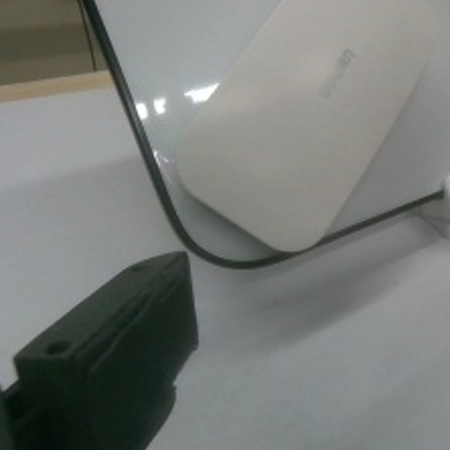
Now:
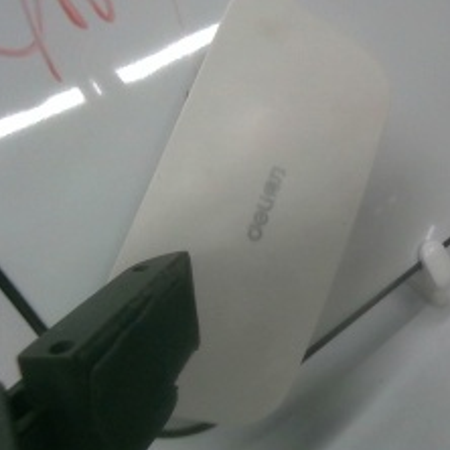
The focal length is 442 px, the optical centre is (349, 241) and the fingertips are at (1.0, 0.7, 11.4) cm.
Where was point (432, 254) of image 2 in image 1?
out of view
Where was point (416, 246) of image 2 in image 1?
[440, 176]
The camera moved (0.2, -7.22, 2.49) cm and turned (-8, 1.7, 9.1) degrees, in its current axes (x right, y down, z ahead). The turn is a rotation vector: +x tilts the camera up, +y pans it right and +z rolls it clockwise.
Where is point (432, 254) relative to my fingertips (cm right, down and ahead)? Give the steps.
Match in image 1: out of view, so can't triangulate
Depth ≈ 19.1 cm
Right of the camera = (x - centre x) * depth / focal length = (432 - 349) * 19.1 / 442 = 3.6 cm
Down from the camera = (y - centre y) * depth / focal length = (254 - 241) * 19.1 / 442 = 0.6 cm
From the fingertips = (right, down, depth) - fingertips = (3.6, 0.6, 19.1) - (1.0, 0.7, 11.4) = (2.6, -0.1, 7.7) cm
Between the fingers? no
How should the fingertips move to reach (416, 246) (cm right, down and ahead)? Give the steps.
Match in image 1: (440, 176)
Lens distortion: small
With the camera's turn undone = (440, 176) rotated by (8, -1.7, -9.1) degrees = (413, 99)
Parallax in y = 99 - 246 = -147 px
Pixels from centre = 99 - 241 = -142 px
Depth = (focal length * move down - pixels from centre * move ahead) / parallax = (442 * (-7.22) - (-142) * 2.49) / (-147) = (-3191.24 - (-353.58)) / (-147) = -2837.66 / (-147) = 19.3 cm
Right of the camera = (x - centre x) * depth / focal length = (416 - 349) * 19.3 / 442 = 2.9 cm
Down from the camera = (y - centre y) * depth / focal length = (246 - 241) * 19.3 / 442 = 0.2 cm
From the fingertips = (right, down, depth) - fingertips = (2.9, 0.2, 19.3) - (1.0, 0.7, 11.4) = (1.9, -0.5, 7.9) cm
Between the fingers? no
